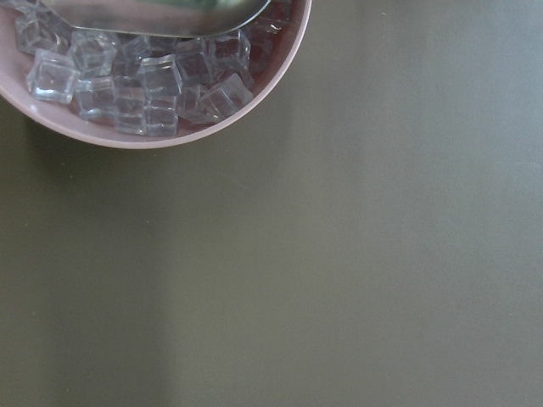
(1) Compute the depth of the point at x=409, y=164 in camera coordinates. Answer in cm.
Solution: 33.2
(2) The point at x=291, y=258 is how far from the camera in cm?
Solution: 32.2
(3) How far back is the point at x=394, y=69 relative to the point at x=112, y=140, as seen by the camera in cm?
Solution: 11.3
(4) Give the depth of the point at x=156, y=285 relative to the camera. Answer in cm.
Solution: 31.0
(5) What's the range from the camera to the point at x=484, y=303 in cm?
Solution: 33.9
